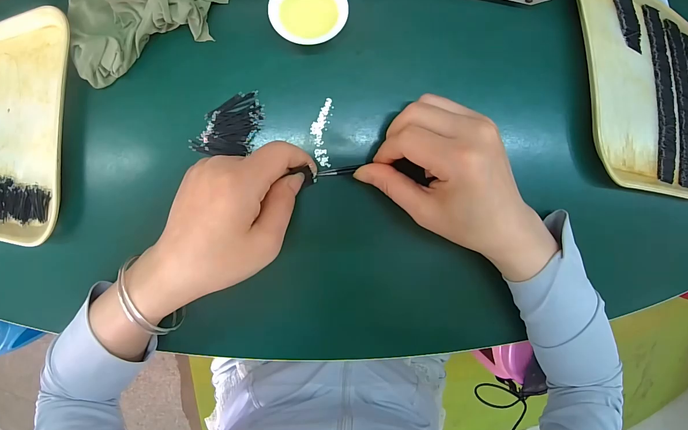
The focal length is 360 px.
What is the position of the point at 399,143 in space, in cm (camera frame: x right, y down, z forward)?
(3.4, -4.2, 20.9)

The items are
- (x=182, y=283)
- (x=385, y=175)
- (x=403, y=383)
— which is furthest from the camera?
(x=403, y=383)

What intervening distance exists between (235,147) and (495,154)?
0.572 ft

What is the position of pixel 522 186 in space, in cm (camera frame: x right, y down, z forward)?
(15.2, -2.3, 27.1)

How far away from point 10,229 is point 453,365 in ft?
3.875

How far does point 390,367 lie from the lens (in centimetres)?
40.0

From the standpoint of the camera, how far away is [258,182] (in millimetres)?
193

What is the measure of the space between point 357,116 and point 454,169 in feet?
0.312

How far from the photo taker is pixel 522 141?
0.264m

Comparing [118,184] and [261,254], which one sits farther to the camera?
[118,184]

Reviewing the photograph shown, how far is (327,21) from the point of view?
233 millimetres

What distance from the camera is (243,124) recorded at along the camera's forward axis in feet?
0.784

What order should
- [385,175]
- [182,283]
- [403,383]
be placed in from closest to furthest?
1. [182,283]
2. [385,175]
3. [403,383]

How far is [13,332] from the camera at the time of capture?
0.606 m

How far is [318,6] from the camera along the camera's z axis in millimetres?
226

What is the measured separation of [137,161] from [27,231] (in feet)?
0.447

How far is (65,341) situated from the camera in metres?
0.209

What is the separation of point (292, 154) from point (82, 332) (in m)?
0.203

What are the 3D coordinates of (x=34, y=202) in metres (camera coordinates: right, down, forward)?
(-0.273, -0.010, 0.229)

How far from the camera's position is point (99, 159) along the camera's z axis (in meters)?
0.241

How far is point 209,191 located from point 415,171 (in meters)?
0.130

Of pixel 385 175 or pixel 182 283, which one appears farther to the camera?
pixel 385 175

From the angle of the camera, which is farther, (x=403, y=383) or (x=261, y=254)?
(x=403, y=383)
